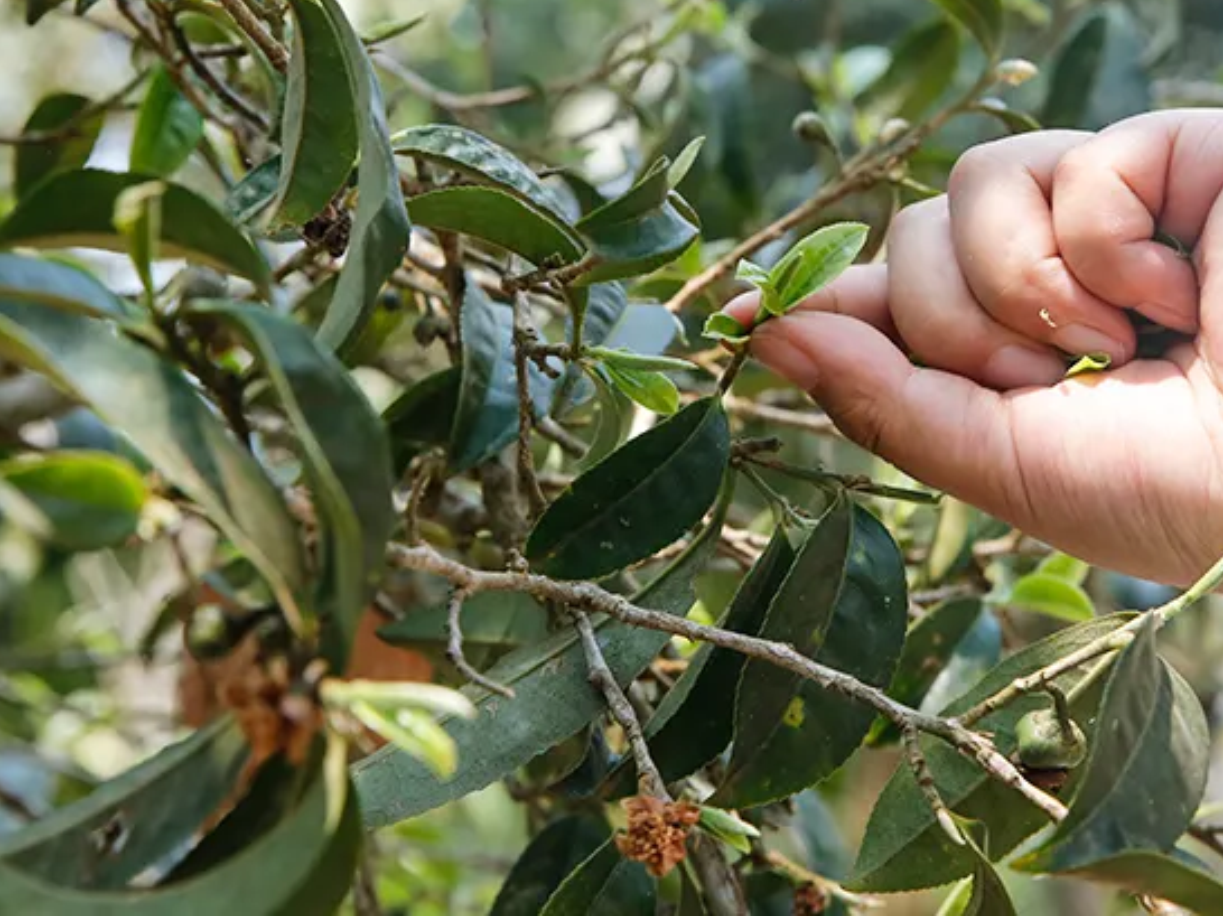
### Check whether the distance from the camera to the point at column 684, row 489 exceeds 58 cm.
no

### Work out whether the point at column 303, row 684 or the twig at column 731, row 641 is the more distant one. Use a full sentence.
When the point at column 303, row 684 and the twig at column 731, row 641 are compared by camera distance, the farther is the twig at column 731, row 641.

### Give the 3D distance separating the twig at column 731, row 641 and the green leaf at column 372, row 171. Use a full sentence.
A straight line from the twig at column 731, row 641 to the green leaf at column 372, row 171 would be 7.9 cm long.

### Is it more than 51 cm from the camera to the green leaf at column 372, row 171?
no

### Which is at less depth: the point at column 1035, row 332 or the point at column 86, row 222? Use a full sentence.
Of the point at column 1035, row 332 and the point at column 86, row 222, the shallower in depth is the point at column 86, row 222.

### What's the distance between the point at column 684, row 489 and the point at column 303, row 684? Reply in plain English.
Straight-line distance, the point at column 684, row 489 to the point at column 303, row 684: 9.3 cm.

